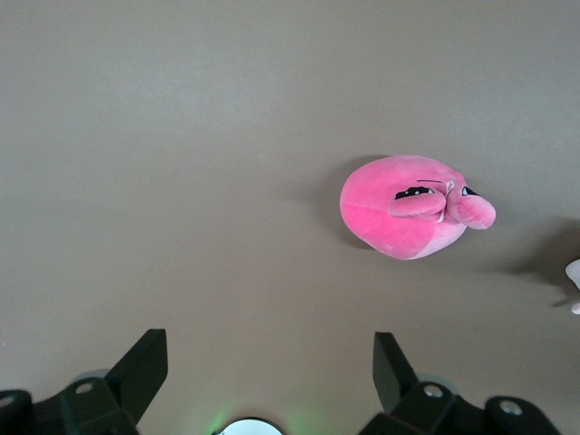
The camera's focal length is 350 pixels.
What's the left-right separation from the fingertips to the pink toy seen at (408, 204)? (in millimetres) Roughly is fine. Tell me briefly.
From here, 143 millimetres to the right.
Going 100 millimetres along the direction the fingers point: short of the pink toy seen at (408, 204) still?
Yes.
